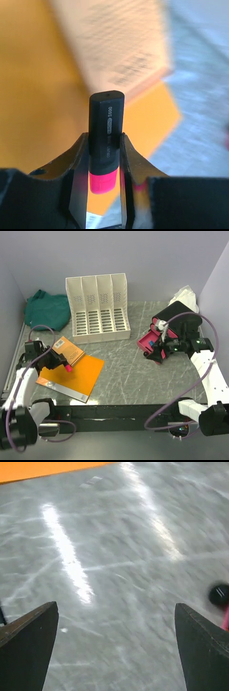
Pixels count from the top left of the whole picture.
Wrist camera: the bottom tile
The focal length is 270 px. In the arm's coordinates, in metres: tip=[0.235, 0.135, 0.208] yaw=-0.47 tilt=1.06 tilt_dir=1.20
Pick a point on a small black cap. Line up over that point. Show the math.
Small black cap: at (221, 595)
Going straight down, the gripper lands at: (148, 616)
Error right in the picture ≈ 0.085 m
Error up in the picture ≈ 0.023 m
Picture right, in the arm's axes = (cos(yaw), sin(yaw)) = (cos(-0.47), sin(-0.47)) = (0.892, -0.453)
Picture up, in the arm's axes = (-sin(yaw), cos(yaw)) = (0.453, 0.892)
Move = error right × picture right + error up × picture up = 0.085 × (0.892, -0.453) + 0.023 × (0.453, 0.892) = (0.086, -0.018) m
Target = tip + move = (0.235, 0.135) + (0.086, -0.018) = (0.321, 0.117) m
Distance to move = √(0.086² + (-0.018)²) = 0.088 m
Lined up before moving (within 0.02 m)? 0.088 ≥ 0.02, so no
